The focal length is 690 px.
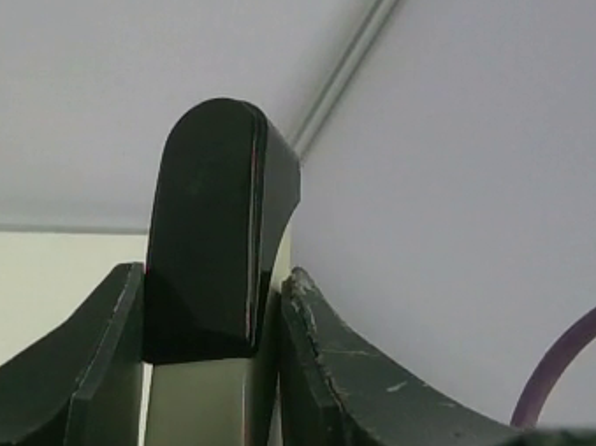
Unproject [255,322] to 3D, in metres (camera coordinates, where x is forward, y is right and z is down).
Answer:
(0.127, -0.008, 0.018)

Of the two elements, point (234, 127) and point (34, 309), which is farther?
point (34, 309)

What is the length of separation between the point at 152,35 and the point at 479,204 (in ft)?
1.381

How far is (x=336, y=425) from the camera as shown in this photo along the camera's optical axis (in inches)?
2.76

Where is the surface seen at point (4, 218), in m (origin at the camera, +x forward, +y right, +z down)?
(0.720, -0.322, -0.004)

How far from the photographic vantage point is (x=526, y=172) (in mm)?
799

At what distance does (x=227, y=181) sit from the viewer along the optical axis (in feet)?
0.428

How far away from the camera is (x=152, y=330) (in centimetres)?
12.8

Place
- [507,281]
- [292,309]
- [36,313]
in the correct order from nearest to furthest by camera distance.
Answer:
1. [292,309]
2. [36,313]
3. [507,281]

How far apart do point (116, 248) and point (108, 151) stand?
0.116 m

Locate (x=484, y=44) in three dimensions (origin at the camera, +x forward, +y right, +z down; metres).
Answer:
(0.830, 0.215, -0.209)

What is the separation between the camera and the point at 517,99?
0.807 m

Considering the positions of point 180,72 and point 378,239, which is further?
point 378,239

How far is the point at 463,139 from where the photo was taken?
84.6 centimetres

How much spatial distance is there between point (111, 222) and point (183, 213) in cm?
73.4

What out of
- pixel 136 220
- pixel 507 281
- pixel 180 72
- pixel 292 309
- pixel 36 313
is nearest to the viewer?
pixel 292 309

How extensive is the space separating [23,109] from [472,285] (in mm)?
537

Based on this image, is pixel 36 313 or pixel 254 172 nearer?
pixel 254 172

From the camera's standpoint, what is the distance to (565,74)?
0.776 metres

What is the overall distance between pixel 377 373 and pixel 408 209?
2.642 feet

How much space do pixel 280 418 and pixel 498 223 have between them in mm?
748

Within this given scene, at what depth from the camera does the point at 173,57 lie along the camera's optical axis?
0.731 m

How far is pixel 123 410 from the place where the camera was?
0.096m
